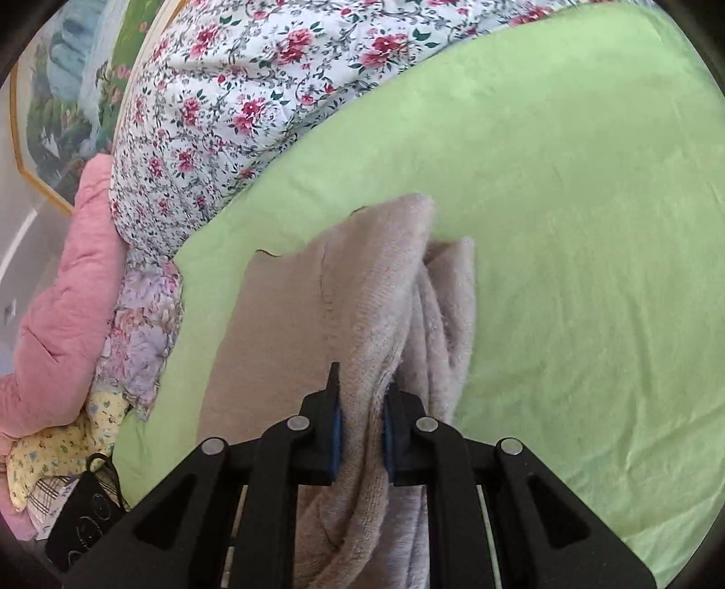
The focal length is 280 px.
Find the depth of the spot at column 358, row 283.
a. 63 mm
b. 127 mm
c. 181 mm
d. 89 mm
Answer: b.
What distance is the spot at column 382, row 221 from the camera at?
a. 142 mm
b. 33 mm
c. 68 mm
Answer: a.
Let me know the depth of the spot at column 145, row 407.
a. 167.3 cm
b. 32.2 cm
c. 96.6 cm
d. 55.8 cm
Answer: d.
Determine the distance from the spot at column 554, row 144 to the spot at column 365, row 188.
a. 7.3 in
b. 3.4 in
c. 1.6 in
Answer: a.
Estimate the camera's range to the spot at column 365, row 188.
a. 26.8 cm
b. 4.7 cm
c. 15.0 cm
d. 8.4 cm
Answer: a.
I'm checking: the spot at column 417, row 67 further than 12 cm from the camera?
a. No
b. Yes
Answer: b.
